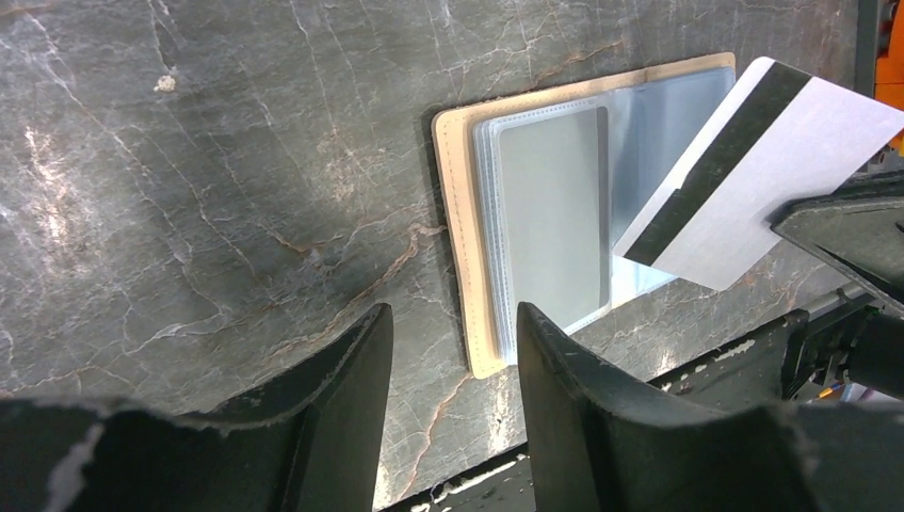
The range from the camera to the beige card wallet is 15 cm.
